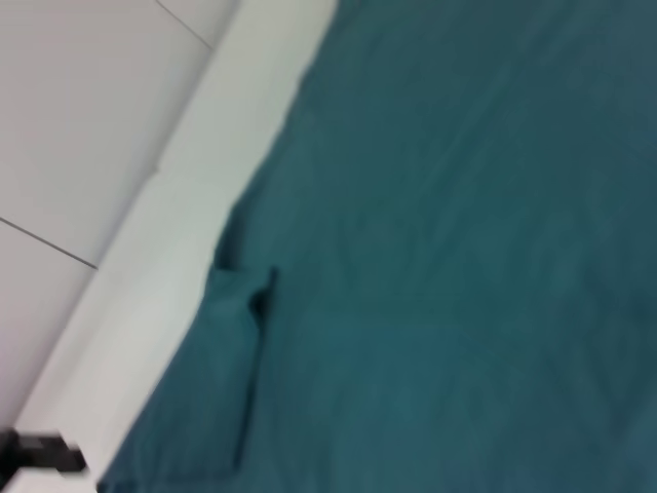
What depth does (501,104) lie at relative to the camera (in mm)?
455

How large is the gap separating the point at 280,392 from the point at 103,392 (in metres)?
0.295

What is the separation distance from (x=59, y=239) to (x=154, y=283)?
0.210 metres

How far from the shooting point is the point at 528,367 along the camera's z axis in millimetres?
337

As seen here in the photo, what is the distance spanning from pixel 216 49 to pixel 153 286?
1.444 ft

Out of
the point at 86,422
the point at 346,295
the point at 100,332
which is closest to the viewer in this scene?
the point at 346,295

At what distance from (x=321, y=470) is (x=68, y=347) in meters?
0.518

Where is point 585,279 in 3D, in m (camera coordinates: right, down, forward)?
(0.135, 0.017, 0.338)

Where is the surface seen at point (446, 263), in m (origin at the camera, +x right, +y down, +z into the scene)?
(0.074, 0.010, 0.415)

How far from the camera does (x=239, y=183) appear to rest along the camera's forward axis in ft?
2.256

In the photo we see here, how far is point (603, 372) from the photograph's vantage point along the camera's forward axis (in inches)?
12.12

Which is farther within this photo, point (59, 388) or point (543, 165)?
point (59, 388)

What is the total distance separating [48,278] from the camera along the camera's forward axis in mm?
831

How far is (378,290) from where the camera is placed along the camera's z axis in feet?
1.469

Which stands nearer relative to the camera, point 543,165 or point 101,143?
point 543,165

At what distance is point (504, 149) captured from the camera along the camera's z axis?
0.430m

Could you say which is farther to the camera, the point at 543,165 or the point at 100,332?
the point at 100,332

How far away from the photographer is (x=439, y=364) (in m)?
0.379

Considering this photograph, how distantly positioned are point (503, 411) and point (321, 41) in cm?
51.7

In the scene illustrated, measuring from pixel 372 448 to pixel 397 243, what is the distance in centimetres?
14.8

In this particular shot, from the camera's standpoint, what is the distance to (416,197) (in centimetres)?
46.8

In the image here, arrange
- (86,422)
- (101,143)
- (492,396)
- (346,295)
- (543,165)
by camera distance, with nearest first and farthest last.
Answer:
(492,396) < (543,165) < (346,295) < (86,422) < (101,143)

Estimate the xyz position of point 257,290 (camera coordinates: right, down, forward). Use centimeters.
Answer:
(-6.9, 3.6, 55.1)
